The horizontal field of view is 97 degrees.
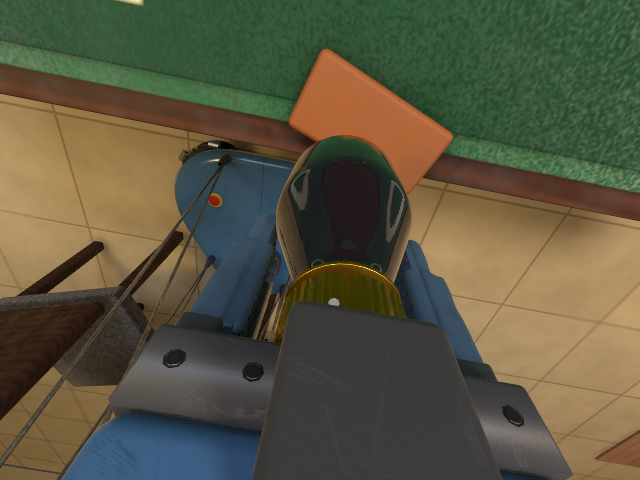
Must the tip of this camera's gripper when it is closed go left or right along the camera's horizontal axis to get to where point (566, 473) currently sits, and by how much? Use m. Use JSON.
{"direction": "right", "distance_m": 0.041}

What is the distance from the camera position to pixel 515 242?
3.958 ft

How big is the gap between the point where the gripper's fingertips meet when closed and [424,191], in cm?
105.8

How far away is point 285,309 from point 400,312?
0.032 metres

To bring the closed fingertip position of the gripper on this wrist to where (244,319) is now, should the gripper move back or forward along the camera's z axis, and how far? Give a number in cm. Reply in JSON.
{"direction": "back", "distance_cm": 6.7}

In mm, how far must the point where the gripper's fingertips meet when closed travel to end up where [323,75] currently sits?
163

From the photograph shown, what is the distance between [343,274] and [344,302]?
1.1 cm

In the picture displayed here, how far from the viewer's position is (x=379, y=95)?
0.797ft

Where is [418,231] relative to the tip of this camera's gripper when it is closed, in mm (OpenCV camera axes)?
(411, -41, 1054)

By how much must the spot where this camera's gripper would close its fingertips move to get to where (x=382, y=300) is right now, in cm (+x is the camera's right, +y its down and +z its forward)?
(0.8, 1.1, -8.4)

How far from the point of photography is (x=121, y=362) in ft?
3.581

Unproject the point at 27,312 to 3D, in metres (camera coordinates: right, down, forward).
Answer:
(-0.914, 0.227, 0.889)

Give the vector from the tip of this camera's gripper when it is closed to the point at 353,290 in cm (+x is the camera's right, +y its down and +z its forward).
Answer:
(0.0, 0.8, -8.5)

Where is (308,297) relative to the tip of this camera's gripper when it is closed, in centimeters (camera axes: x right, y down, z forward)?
(-1.2, 1.1, -8.3)

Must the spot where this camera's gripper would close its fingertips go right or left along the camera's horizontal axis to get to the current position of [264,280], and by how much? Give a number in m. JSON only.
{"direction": "left", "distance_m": 0.035}

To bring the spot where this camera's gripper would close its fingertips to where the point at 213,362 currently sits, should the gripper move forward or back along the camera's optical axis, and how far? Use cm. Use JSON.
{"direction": "back", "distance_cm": 9.4}

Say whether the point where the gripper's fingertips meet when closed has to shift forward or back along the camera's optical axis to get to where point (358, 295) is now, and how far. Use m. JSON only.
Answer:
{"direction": "back", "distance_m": 0.087}

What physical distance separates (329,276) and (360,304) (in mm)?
14

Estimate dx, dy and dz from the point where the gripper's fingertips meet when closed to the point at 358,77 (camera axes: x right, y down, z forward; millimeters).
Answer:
(24, -140, 79)

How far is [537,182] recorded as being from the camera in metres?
0.296
